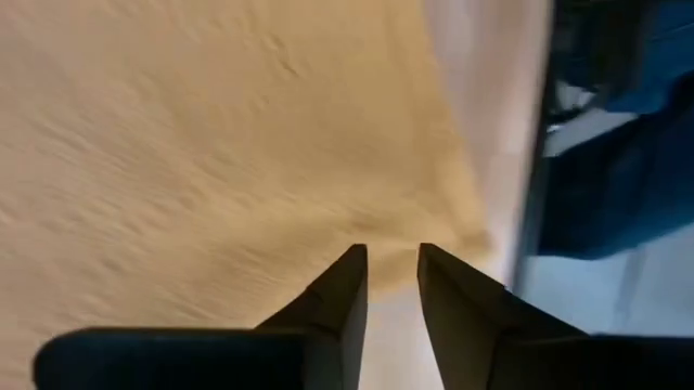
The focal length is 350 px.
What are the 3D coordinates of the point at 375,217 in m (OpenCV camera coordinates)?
(0.012, 0.009, 0.164)

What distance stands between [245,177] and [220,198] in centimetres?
1.2

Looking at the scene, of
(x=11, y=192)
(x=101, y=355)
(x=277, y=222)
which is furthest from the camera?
(x=277, y=222)

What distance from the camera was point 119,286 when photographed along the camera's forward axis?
122mm

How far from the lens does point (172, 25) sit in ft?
0.37

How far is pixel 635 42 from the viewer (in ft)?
0.57

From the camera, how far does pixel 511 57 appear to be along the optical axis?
0.18 metres

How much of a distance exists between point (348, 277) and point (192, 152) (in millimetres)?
78

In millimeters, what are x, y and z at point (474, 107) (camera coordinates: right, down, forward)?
(63, -46, 176)

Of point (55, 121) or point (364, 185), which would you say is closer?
point (55, 121)

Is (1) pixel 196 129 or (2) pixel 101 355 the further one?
(1) pixel 196 129

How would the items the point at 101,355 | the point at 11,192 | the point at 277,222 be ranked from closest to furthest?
the point at 101,355
the point at 11,192
the point at 277,222

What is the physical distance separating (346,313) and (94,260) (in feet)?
0.33

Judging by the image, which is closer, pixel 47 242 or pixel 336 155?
pixel 47 242

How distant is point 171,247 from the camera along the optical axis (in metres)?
0.13

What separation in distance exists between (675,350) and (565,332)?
0.02 metres

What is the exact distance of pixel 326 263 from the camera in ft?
0.52

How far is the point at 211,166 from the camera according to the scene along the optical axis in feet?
0.42

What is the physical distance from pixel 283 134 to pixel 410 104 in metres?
0.06

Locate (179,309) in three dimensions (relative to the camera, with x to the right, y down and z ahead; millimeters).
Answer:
(-65, 42, 133)

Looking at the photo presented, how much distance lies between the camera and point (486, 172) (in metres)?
0.19

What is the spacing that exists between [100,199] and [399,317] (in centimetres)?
14.4

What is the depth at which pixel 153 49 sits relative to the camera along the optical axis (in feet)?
0.36
